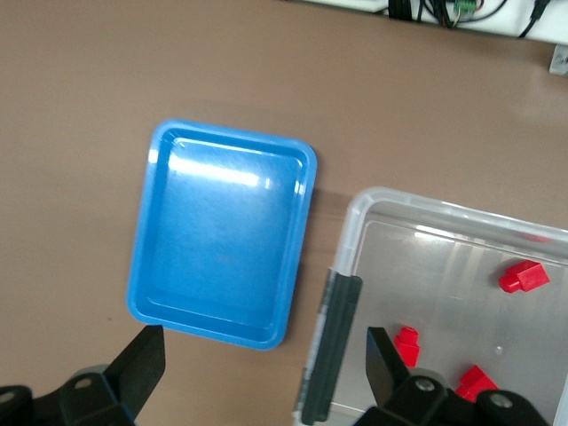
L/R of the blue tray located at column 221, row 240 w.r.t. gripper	left
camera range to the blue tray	56.9 cm
